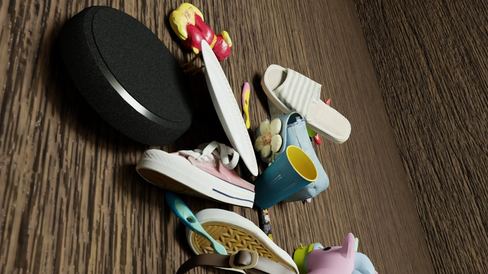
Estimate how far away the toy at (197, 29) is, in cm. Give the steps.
Opposite edges: (171, 11), (228, 57)
Physical span across the line of sight ≈ 13.8 cm
Span in pixels = sqrt((228 - 171)^2 + (57 - 11)^2) = 73 px
Focal length ≈ 350 px
Depth = focal length * physical span / span in pixels = 350 * 13.8 / 73 = 66.2 cm
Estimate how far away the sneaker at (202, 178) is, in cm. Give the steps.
Opposite edges: (138, 160), (254, 186)
Physical span across the line of sight ≈ 17.7 cm
Span in pixels = sqrt((254 - 138)^2 + (186 - 160)^2) = 119 px
Depth = focal length * physical span / span in pixels = 350 * 17.7 / 119 = 52.1 cm
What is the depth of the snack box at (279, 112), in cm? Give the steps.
Opposite edges: (267, 100), (315, 136)
Physical span across the line of sight ≈ 15.7 cm
Span in pixels = sqrt((315 - 267)^2 + (136 - 100)^2) = 60 px
Depth = focal length * physical span / span in pixels = 350 * 15.7 / 60 = 91.6 cm
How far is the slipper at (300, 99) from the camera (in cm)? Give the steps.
Opposite edges: (263, 76), (351, 129)
Physical span across the line of sight ≈ 25.4 cm
Span in pixels = sqrt((351 - 263)^2 + (129 - 76)^2) = 103 px
Depth = focal length * physical span / span in pixels = 350 * 25.4 / 103 = 86.3 cm
